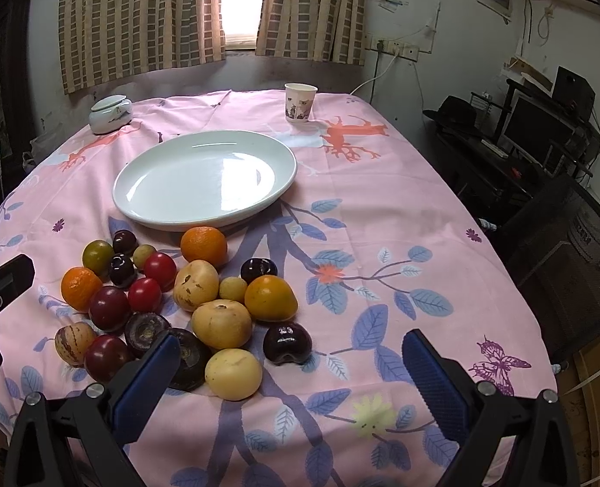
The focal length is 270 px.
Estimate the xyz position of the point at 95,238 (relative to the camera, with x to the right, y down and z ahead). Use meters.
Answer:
(-0.260, -0.011, 0.266)

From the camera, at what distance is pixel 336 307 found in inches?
8.94

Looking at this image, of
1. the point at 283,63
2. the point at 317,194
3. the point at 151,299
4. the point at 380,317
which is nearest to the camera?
the point at 151,299

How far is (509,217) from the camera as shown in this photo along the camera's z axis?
0.777m

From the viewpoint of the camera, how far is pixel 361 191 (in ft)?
1.173

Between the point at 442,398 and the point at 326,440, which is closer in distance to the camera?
the point at 442,398

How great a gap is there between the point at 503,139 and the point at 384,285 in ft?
5.007

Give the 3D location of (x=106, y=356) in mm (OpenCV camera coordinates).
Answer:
(-139, 79, 142)

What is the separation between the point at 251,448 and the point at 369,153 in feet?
1.521

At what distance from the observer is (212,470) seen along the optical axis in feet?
0.368

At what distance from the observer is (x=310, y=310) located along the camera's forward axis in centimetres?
22.5

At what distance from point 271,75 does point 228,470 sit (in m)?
1.356

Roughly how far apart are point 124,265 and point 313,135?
40.9 centimetres

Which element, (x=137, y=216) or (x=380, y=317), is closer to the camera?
(x=380, y=317)

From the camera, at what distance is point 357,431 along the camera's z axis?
0.457ft

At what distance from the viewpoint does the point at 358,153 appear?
45.1 centimetres

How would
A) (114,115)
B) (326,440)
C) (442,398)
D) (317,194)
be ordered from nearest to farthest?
(442,398), (326,440), (317,194), (114,115)

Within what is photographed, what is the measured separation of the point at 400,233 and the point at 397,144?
0.280 meters

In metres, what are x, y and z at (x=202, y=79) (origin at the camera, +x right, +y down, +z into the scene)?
(-0.465, -0.804, 1.056)

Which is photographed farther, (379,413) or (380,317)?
(380,317)

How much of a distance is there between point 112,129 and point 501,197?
124.9cm

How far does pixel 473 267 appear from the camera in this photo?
265 mm

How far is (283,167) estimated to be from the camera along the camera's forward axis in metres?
0.362
